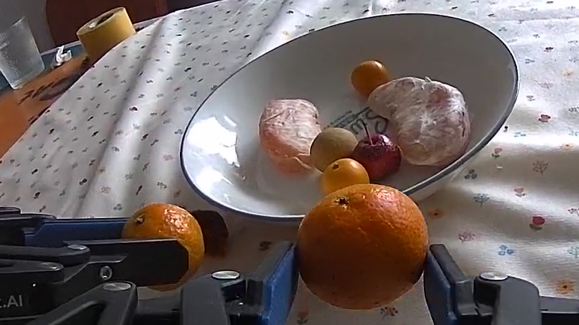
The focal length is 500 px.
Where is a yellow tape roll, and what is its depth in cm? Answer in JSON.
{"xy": [111, 27], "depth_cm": 61.2}
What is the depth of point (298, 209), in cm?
26.5
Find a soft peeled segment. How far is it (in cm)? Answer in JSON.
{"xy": [429, 112], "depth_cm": 27.7}
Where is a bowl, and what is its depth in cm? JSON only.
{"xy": [227, 167], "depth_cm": 29.8}
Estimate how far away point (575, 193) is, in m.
0.233
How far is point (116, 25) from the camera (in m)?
0.617
